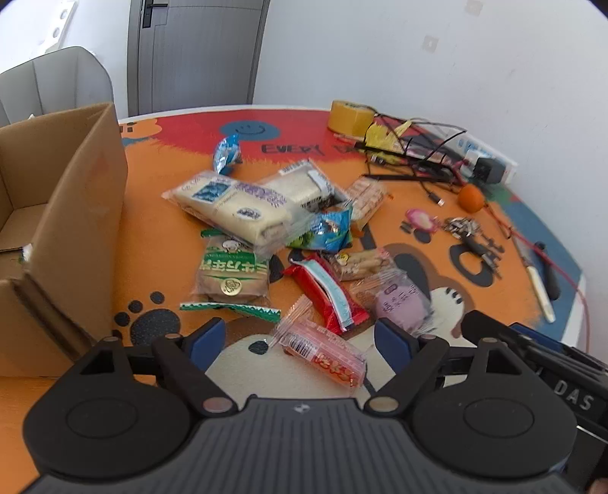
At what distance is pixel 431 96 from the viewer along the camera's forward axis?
683mm

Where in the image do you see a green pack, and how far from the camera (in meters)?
[232,274], 0.183 meters

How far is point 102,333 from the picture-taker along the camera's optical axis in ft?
0.409

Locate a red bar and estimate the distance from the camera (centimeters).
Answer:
[327, 295], 19.3 centimeters

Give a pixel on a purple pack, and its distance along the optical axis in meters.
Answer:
[399,304], 0.192 meters

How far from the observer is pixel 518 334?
0.106 meters

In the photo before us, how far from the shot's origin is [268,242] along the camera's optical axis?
19.2cm

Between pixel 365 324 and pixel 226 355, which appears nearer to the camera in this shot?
pixel 226 355

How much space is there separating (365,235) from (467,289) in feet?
0.403

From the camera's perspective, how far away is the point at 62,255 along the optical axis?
3.70 inches

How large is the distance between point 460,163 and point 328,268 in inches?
16.31

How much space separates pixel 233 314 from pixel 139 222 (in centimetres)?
13.1

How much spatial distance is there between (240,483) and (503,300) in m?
0.321

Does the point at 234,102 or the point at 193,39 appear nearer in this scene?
the point at 193,39

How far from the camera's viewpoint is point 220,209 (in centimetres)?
20.5

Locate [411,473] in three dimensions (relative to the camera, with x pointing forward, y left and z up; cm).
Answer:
(3.7, -2.0, -4.0)

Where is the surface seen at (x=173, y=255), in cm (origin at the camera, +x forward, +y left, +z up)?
(21.2, 10.2, 0.0)

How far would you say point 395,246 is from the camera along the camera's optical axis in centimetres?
27.5

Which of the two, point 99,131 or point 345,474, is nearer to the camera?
point 345,474

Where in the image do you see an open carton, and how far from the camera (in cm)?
(65,213), 10.0 cm

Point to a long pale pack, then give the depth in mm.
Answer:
(236, 207), 202 mm

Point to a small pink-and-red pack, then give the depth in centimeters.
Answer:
[323, 350], 15.9 centimeters

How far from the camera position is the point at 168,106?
1555 mm
